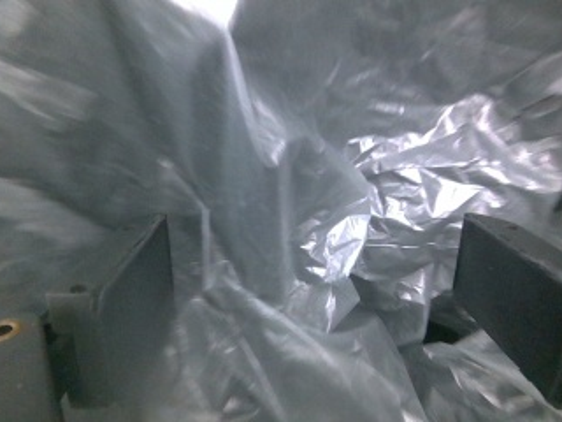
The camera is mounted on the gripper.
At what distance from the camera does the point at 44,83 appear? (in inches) 4.5 inches
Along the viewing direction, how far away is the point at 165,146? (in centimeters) 11.0 centimeters
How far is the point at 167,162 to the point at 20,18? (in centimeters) 6.0 centimeters
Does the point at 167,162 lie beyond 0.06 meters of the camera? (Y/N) Y
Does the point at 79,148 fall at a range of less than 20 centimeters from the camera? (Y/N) Y
